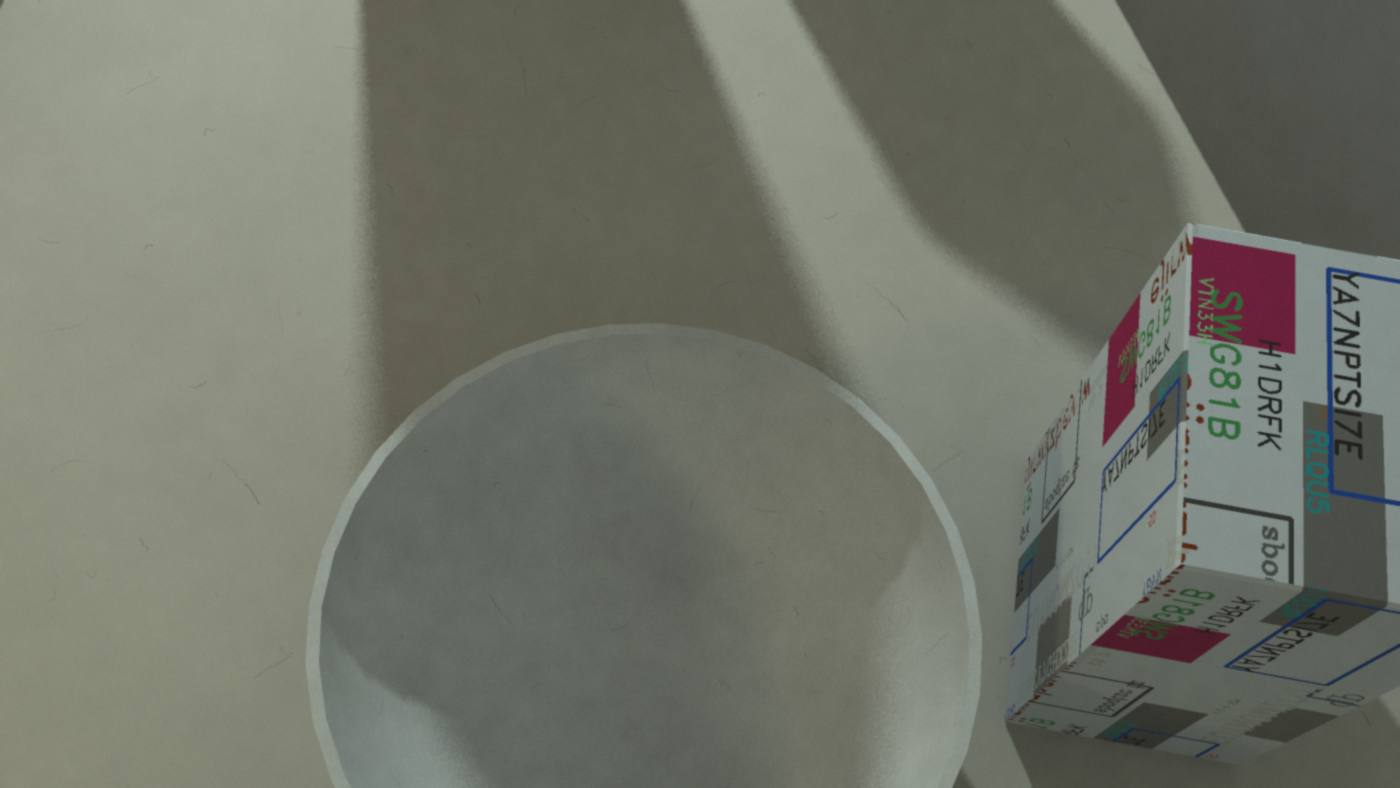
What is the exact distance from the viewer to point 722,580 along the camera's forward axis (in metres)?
0.410

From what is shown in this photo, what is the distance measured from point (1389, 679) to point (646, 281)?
0.769 feet

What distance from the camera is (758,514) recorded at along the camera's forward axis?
40.8 cm

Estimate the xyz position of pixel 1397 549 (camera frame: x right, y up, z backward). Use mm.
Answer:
(134, -30, -285)

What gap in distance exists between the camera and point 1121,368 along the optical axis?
13.67 inches

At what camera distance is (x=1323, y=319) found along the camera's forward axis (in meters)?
0.305

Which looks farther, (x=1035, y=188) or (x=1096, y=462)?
(x=1035, y=188)

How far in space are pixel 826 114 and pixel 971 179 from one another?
0.052 m

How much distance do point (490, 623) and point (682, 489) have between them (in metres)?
0.064

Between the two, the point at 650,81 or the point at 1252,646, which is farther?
the point at 650,81

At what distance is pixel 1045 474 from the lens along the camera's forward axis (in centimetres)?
40.7

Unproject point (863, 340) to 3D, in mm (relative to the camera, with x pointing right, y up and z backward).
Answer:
(50, 16, -450)

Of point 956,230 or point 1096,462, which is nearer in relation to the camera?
point 1096,462

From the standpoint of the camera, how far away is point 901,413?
0.440 meters

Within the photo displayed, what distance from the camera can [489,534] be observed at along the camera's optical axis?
0.399 metres

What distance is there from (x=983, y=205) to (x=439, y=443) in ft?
0.649

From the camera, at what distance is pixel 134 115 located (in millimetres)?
469

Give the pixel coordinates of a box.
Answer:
[1220, 508]
